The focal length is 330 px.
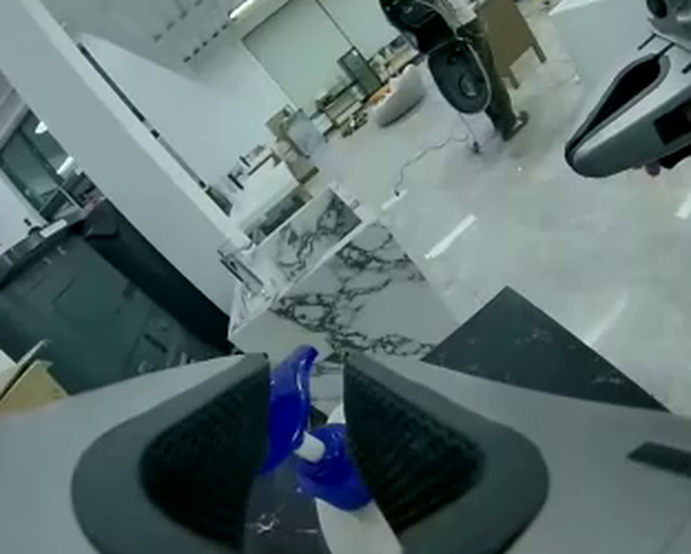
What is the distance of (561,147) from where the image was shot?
167.2 centimetres

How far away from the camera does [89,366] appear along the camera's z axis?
2.359 feet

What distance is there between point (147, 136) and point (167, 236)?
402 mm

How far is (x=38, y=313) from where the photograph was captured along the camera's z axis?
650 mm

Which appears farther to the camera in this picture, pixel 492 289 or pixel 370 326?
pixel 492 289

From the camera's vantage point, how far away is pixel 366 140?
159.61 inches

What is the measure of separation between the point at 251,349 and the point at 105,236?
890 mm

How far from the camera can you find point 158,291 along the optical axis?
4.174ft

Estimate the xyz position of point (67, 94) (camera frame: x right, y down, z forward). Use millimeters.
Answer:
(-977, -590, 811)

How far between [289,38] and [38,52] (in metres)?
4.088

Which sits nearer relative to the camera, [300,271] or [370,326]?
[370,326]

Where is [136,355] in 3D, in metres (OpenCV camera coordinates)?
(-0.577, 0.249, 0.861)

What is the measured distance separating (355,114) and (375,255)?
457.2 centimetres

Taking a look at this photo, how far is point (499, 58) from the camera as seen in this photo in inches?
86.55

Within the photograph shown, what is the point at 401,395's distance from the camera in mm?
90

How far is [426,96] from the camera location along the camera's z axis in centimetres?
371.5

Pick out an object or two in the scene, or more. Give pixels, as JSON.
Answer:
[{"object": "blue pump", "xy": [297, 431]}]

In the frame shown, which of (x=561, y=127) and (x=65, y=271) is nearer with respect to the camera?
(x=65, y=271)
